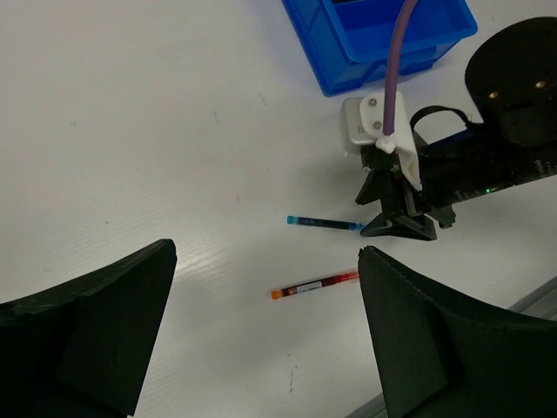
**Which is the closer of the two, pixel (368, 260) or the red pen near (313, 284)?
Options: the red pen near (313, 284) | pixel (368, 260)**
pixel (368, 260)

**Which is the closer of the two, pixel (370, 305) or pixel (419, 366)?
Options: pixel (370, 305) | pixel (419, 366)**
pixel (419, 366)

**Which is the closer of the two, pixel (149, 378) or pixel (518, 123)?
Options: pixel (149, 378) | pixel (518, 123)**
pixel (518, 123)

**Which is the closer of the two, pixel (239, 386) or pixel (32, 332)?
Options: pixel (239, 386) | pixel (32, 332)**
pixel (32, 332)

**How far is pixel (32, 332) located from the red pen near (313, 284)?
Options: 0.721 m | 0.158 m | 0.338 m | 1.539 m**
0.338 m

